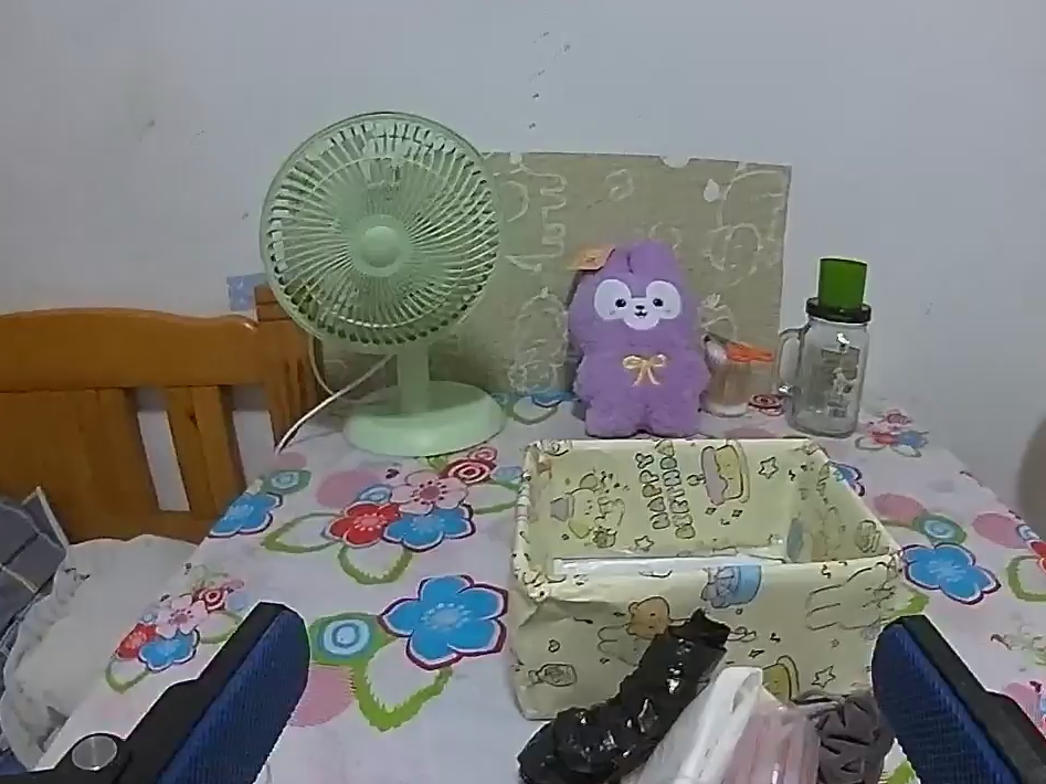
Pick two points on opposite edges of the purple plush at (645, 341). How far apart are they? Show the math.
Physical span: about 14.2 cm
Edges: (572, 354), (703, 332)
Span in pixels = sqrt((703 - 572)^2 + (354 - 332)^2) = 133 px
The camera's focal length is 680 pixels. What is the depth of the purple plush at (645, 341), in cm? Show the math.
Depth = focal length * physical span / span in pixels = 680 * 14.2 / 133 = 72.6 cm
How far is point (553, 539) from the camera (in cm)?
45.6
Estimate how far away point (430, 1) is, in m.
0.65
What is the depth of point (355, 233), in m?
0.53
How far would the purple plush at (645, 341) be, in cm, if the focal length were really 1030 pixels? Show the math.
Depth = focal length * physical span / span in pixels = 1030 * 14.2 / 133 = 110.0 cm
